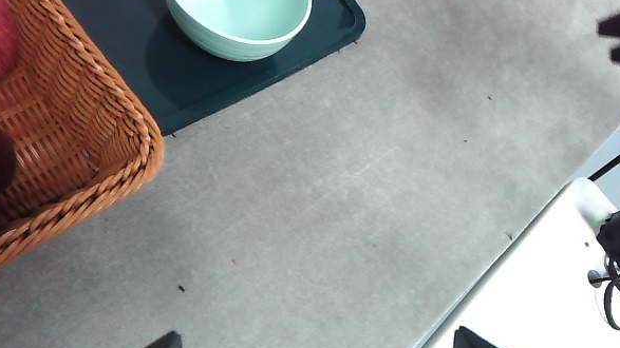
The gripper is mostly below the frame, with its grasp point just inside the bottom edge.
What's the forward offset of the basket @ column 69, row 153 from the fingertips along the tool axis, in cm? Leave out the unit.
22.6

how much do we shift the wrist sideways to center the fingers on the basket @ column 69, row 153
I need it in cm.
left: 17.5

